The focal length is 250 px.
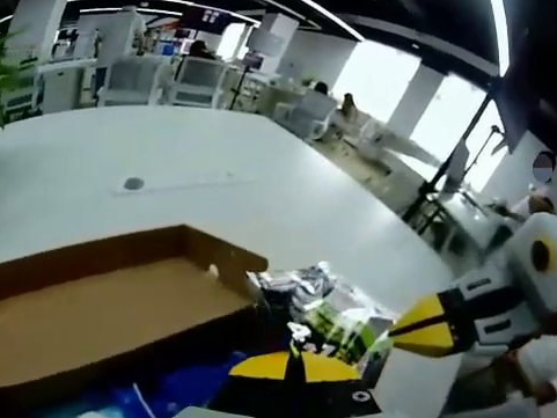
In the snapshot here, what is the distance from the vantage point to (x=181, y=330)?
5.80 inches

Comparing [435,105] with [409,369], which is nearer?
[409,369]

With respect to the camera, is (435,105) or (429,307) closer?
(429,307)

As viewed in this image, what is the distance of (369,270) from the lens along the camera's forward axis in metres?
0.438

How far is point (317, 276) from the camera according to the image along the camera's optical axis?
0.583 ft

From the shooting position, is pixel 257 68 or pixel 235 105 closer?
pixel 257 68

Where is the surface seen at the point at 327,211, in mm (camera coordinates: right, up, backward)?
(114, -5, -569)

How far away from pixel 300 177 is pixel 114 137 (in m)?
0.528

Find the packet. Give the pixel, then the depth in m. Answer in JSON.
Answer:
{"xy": [330, 312], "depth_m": 0.160}

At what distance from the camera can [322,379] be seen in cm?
7.2

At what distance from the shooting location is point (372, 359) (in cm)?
14.6

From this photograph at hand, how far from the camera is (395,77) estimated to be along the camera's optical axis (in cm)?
379.4

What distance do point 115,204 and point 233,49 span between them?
6.206 m

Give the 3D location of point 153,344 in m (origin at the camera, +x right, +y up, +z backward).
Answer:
(-0.088, -0.088, -0.133)

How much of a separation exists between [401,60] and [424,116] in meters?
1.235

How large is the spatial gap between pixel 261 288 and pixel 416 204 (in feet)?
3.192

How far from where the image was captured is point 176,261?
27.9 cm

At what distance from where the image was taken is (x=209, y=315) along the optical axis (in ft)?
0.554
